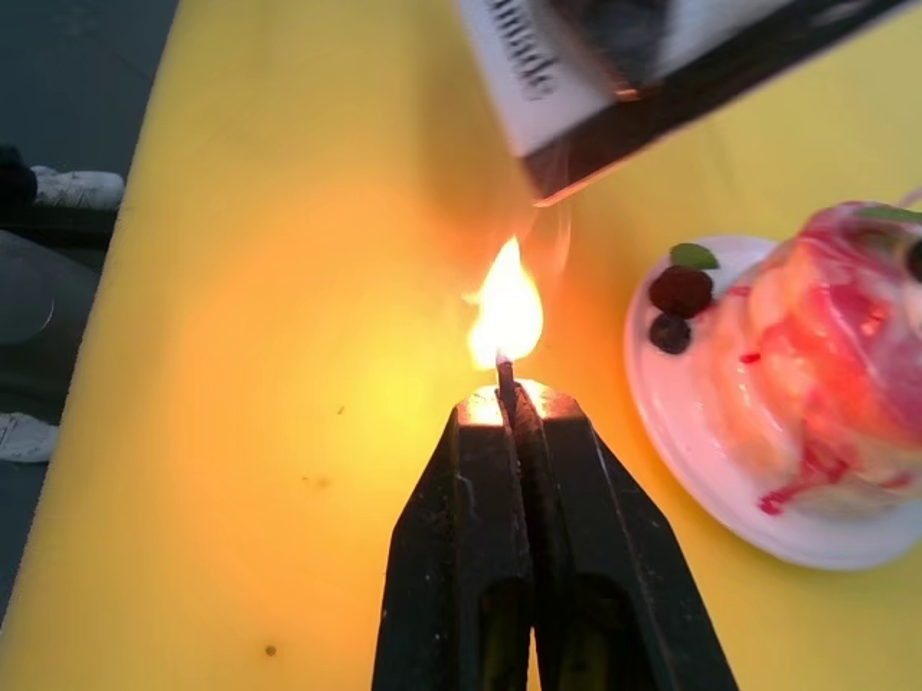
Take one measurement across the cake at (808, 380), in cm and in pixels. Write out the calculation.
Actual span ≈ 8.4 cm
Opposite edges: (808, 222), (808, 510)
Span in the image = 510 - 222 = 288 px
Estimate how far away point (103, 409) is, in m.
0.155
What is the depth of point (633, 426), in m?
0.191
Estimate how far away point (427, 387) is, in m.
0.182
